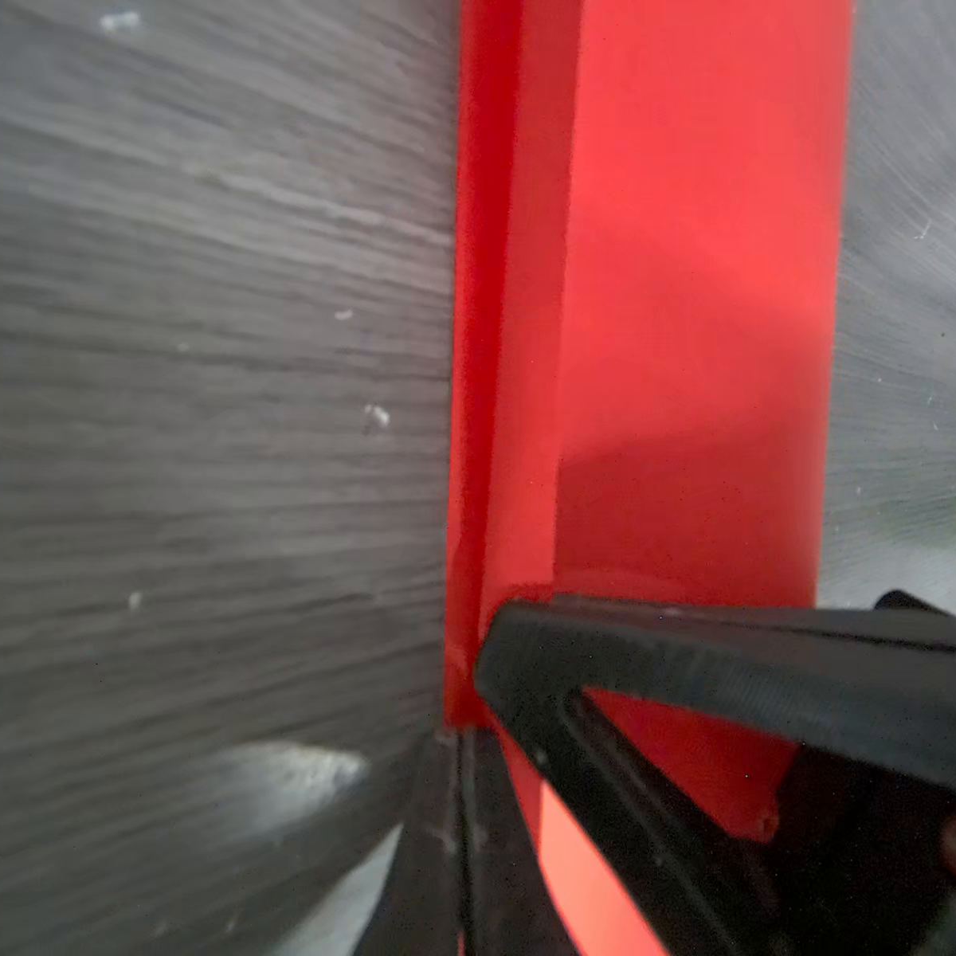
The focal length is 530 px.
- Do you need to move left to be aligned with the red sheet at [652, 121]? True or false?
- false
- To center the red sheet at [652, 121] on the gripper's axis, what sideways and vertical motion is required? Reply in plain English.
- To line the gripper up with the red sheet at [652, 121] in its own frame, it should move 3.6 centimetres right and 9.6 centimetres up.
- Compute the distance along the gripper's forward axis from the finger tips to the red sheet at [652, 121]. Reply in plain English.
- Moving straight along its axis, the tool tip reaches the level of the red sheet at [652, 121] after 4.7 centimetres.
